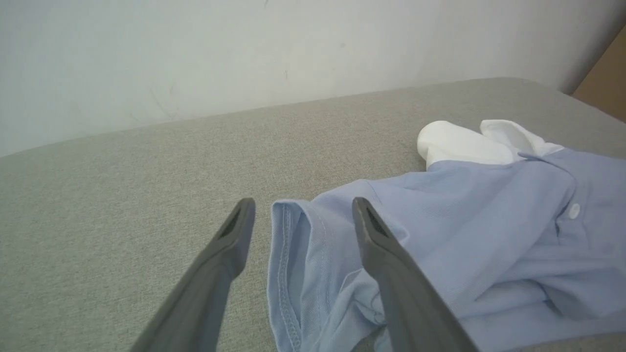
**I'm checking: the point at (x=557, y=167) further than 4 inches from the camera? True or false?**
True.

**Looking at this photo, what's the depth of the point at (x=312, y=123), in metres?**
It's 0.345 metres away.

